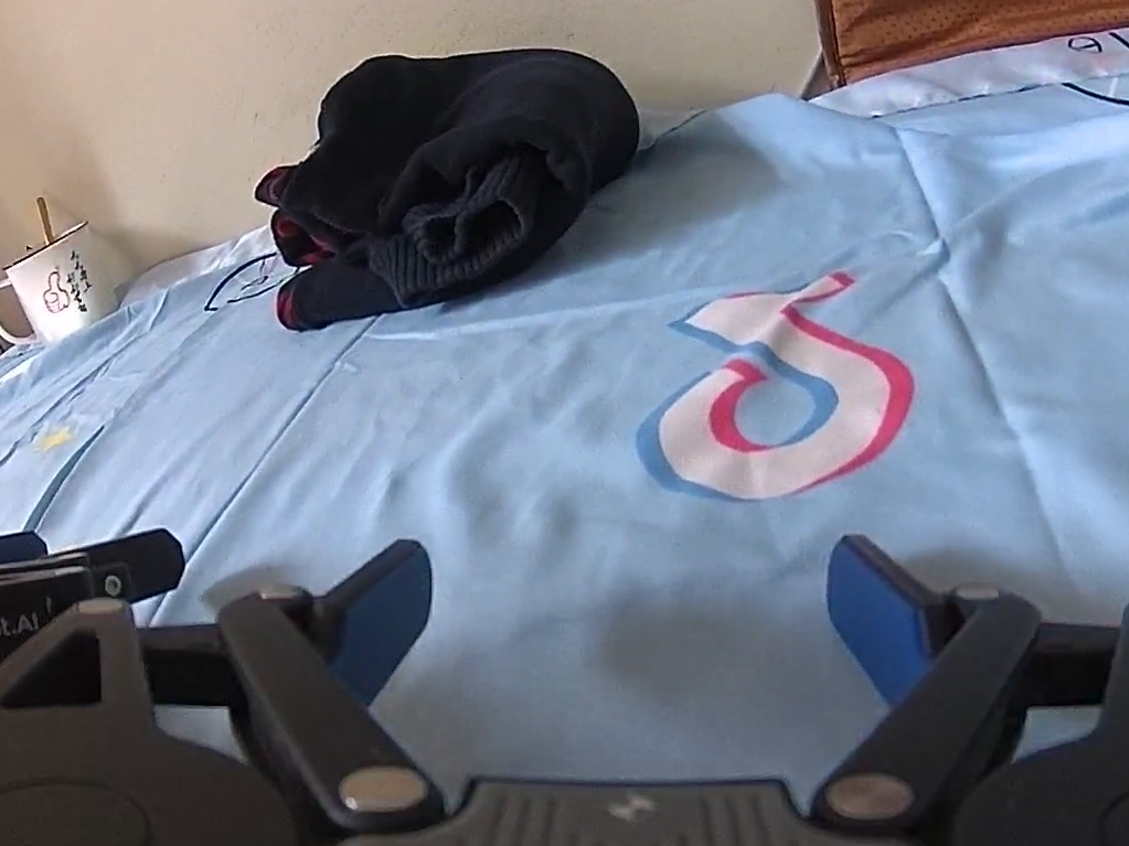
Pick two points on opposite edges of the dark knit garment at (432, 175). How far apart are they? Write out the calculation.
Real span: about 17.7 cm
Edge pixels: (274, 207), (638, 134)
Span in pixels = sqrt((638 - 274)^2 + (207 - 134)^2) = 371 px
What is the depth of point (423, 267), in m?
0.340
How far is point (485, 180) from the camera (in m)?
0.342
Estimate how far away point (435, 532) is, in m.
0.206
